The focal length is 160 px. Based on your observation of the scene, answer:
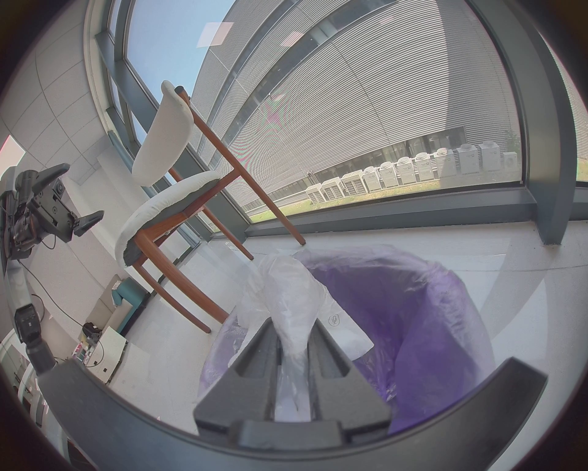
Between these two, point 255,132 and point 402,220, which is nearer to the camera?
point 402,220

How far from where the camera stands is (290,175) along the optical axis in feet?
2.133

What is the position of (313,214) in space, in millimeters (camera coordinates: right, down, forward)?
(92, -96, 706)

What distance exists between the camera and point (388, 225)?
0.433m

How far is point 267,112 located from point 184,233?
9.827 ft

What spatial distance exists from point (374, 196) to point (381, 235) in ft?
0.474

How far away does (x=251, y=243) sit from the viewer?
106.4 cm

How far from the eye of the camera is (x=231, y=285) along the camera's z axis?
30.94 inches

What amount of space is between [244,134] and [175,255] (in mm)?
3018

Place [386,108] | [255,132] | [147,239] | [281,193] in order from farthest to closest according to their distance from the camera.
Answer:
[281,193] → [255,132] → [386,108] → [147,239]

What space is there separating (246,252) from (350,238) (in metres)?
0.551

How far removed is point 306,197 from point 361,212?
10.71 inches

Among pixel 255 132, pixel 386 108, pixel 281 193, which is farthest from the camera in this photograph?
pixel 281 193

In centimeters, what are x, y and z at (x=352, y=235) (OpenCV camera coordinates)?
(20.3, -0.1, 52.7)

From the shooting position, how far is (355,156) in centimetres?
44.0

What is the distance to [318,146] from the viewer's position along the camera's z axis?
1.583 feet

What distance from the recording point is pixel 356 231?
1.735 ft

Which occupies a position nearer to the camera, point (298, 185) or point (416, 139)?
point (416, 139)

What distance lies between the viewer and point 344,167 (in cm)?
48.9

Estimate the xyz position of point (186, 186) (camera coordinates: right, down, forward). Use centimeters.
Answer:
(-23.3, -10.9, 29.9)

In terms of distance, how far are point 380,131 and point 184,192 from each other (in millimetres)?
500

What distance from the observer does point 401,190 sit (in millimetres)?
421

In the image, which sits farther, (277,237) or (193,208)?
(277,237)
